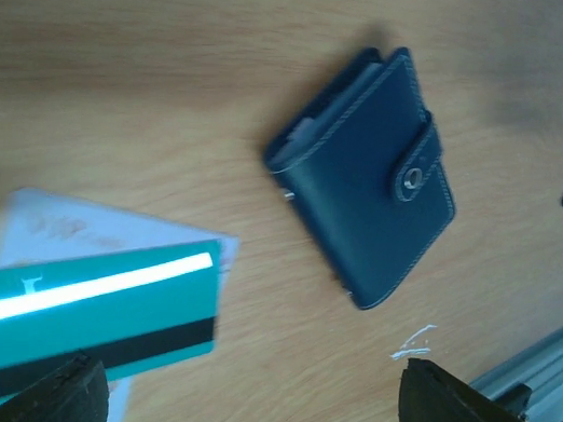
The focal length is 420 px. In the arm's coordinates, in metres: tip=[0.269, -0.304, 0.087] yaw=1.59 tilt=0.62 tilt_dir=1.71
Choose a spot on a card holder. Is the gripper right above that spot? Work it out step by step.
Card holder: at (355, 163)
Going straight down, the gripper lands at: (135, 259)
Offset right in the picture ~ 0.087 m
Offset up in the picture ~ 0.029 m
Picture right, in the arm's axes = (cos(yaw), sin(yaw)) = (cos(1.59), sin(1.59)) = (-0.019, 1.000)
Picture up, in the arm's axes = (-sin(yaw), cos(yaw)) = (-1.000, -0.019)
Move = offset right * picture right + offset up * picture up = 0.087 * (-0.019, 1.000) + 0.029 * (-1.000, -0.019) = (-0.031, 0.086) m
Goal = tip + move = (0.269, -0.304) + (-0.031, 0.086) = (0.238, -0.218) m
Distance to move = sqrt((-0.031)**2 + 0.086**2) = 0.091 m
Lined up (within 0.02 m)? 0.091 >= 0.02, so no
